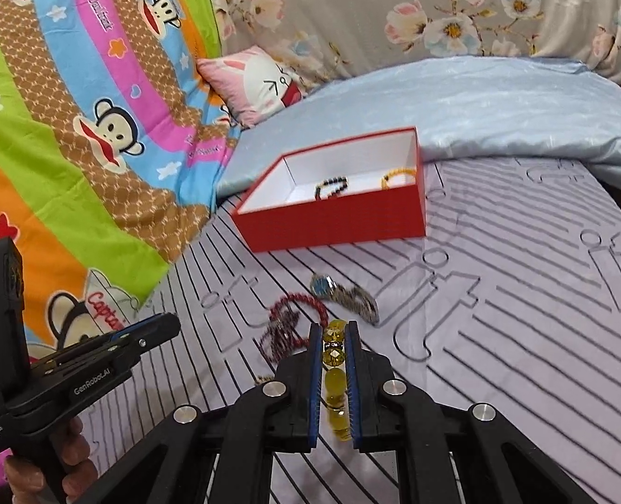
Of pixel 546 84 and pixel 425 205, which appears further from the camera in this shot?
pixel 546 84

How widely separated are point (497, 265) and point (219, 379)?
28.6 centimetres

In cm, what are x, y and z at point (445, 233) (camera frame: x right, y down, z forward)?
(14.3, -2.1, 28.5)

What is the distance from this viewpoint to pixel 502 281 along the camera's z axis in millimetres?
212

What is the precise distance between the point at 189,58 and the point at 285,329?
38.66 inches

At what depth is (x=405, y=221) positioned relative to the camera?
0.948ft

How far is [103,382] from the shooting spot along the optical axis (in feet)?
0.366

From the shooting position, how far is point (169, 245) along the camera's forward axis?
1.823 feet

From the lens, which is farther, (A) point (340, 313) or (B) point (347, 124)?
(B) point (347, 124)

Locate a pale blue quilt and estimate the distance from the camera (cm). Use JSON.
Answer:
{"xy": [496, 107], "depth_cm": 44.7}

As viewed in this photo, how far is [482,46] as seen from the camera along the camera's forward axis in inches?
30.12

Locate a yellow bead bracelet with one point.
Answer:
[334, 355]

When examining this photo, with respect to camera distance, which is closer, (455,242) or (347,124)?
(455,242)

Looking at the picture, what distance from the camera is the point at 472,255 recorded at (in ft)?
0.817

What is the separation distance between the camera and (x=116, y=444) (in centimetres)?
21.9

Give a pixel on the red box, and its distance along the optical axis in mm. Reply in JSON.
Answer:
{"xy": [333, 223], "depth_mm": 319}

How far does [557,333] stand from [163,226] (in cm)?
65.1

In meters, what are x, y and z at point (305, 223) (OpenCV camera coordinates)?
(-0.006, -0.033, 0.331)

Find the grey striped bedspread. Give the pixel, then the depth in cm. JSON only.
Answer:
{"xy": [543, 345], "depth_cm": 15.4}

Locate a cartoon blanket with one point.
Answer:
(76, 134)

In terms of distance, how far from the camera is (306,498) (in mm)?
144

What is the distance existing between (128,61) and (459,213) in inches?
34.18
